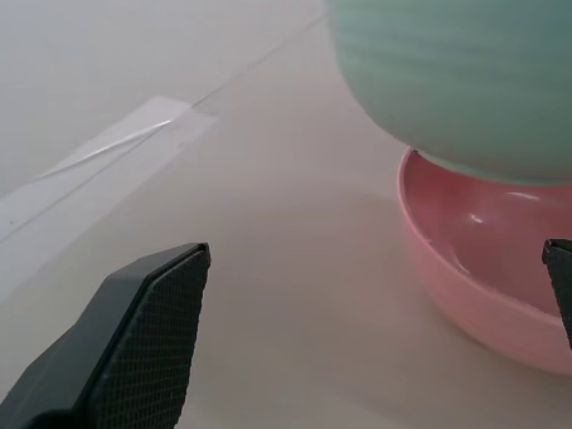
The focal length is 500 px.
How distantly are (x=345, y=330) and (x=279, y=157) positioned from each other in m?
0.13

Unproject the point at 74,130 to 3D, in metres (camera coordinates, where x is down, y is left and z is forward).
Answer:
(-0.056, 0.139, 0.341)

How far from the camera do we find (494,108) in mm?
124

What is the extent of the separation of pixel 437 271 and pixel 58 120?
0.29 m

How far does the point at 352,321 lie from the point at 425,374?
37 mm

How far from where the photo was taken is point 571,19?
0.10 meters

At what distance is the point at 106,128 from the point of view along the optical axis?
341 millimetres

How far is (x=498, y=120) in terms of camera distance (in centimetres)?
12.6

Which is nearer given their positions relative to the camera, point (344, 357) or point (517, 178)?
point (517, 178)

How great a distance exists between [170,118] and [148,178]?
6.7cm

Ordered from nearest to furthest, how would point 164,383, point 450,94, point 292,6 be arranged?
point 164,383 → point 450,94 → point 292,6

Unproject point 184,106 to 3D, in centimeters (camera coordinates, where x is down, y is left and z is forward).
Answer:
(-7.7, 7.1, 36.1)

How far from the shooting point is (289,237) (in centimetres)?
24.9

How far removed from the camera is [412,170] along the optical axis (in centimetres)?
21.1

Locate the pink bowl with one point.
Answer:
(503, 250)

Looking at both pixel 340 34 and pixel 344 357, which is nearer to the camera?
pixel 340 34

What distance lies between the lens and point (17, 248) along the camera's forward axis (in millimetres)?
257

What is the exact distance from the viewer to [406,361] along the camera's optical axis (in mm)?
190
